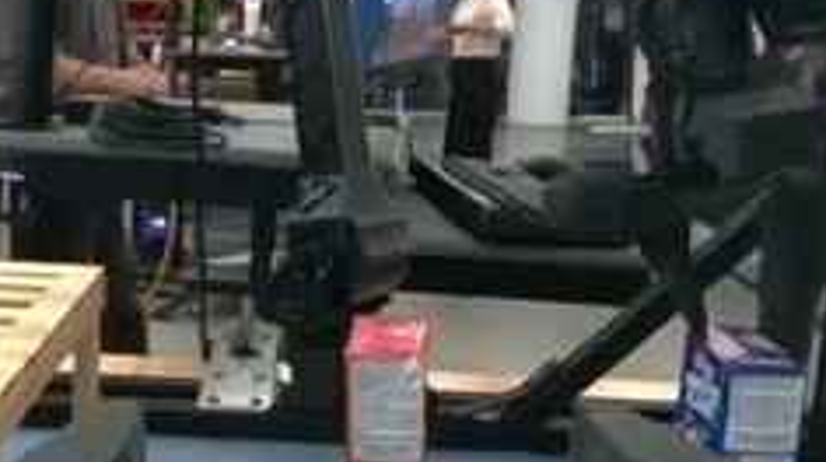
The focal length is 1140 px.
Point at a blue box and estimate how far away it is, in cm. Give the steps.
Location: (743, 393)
Edge pixels: (679, 397), (801, 411)
Apparent span = sqrt((801 - 679)^2 + (411 - 397)^2) = 123 px
Actual span: about 6.4 cm
Distance = focal length * actual span / apparent span = 1140 * 6.4 / 123 = 59.3 cm
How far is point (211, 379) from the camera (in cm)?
83.2
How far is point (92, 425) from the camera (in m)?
0.10
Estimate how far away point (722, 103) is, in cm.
58.0
